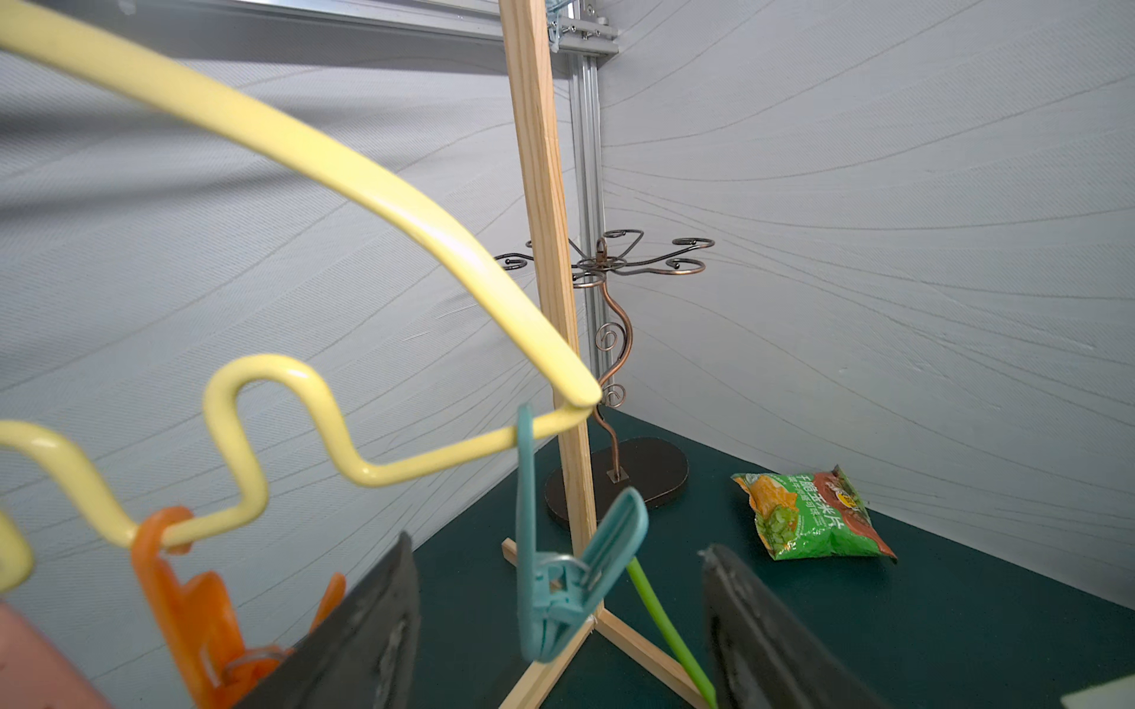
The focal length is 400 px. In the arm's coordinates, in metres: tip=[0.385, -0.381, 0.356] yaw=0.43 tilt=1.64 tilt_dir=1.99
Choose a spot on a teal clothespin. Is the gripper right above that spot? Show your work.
Teal clothespin: at (535, 601)
Going straight down, the gripper lands at: (568, 610)
Gap right in the picture ≈ -0.008 m
Gap up in the picture ≈ 0.002 m
Picture right, in the arm's axes = (cos(yaw), sin(yaw)) = (cos(0.43), sin(0.43)) = (0.909, 0.417)
Picture up, in the arm's axes = (-sin(yaw), cos(yaw)) = (-0.417, 0.909)
Move = gap right × picture right + gap up × picture up = -0.008 × (0.909, 0.417) + 0.002 × (-0.417, 0.909) = (-0.008, -0.002) m
Target = tip + move = (0.385, -0.381) + (-0.008, -0.002) = (0.377, -0.383) m
Length of the move = √((-0.008)² + (-0.002)²) = 0.008 m
Lined up (within 0.02 m)? 0.008 < 0.02, so yes
